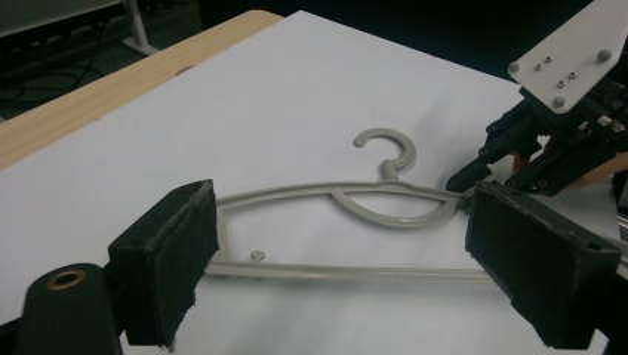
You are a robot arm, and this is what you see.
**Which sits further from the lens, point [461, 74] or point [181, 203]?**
Of the pair point [181, 203] and point [461, 74], the one farther out is point [461, 74].

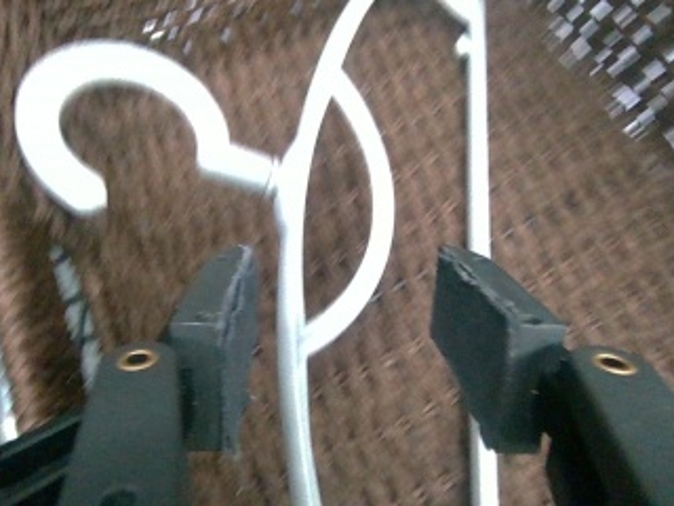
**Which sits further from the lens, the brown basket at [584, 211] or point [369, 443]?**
Of the pair point [369, 443] and the brown basket at [584, 211], the one farther out is the brown basket at [584, 211].

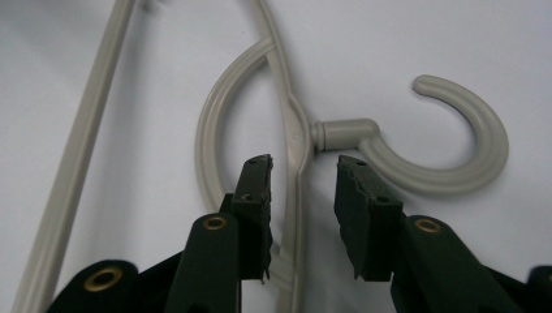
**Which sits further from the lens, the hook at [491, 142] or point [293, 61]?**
Of the pair point [293, 61] and the hook at [491, 142], the one farther out is point [293, 61].

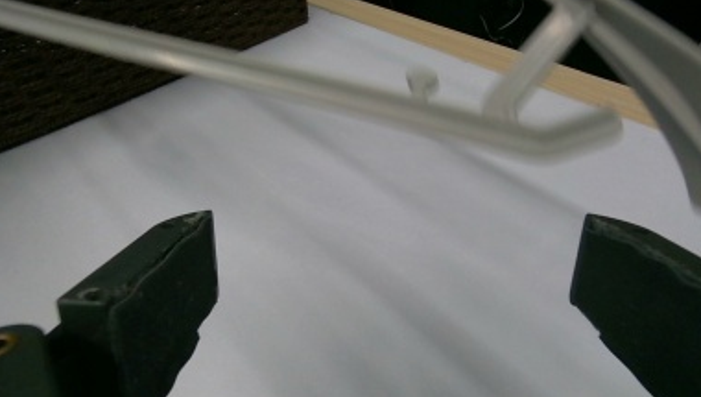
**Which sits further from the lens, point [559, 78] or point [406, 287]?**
Of the pair point [406, 287] and point [559, 78], the one farther out is point [559, 78].

